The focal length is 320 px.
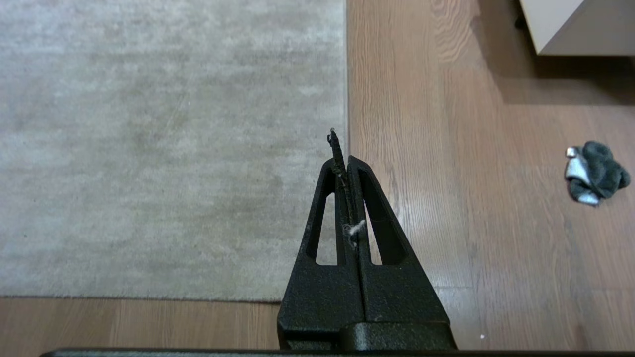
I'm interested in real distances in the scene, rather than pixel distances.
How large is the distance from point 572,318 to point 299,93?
0.807m

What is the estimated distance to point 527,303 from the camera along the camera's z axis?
678 mm

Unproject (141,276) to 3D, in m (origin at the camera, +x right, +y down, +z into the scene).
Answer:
(-0.384, 0.200, 0.695)

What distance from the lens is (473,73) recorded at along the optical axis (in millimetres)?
912

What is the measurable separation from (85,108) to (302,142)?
59.0cm

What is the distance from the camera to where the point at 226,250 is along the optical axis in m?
0.712

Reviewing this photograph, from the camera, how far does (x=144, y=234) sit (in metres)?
0.729

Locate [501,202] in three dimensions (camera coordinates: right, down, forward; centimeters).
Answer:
(43.6, 4.3, 76.4)

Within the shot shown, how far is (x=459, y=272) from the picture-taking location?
0.702 meters

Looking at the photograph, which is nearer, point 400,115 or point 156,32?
point 400,115

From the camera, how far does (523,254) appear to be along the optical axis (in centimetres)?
71.7

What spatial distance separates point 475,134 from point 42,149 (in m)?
1.103

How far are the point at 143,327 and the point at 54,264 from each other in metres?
0.253

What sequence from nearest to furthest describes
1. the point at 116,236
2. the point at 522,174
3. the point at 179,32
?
the point at 116,236, the point at 522,174, the point at 179,32

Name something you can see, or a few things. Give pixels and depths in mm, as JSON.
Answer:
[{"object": "cloth", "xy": [595, 172], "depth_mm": 750}]

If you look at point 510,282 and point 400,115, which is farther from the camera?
point 400,115

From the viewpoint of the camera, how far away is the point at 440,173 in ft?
2.598

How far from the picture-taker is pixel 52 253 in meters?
0.714
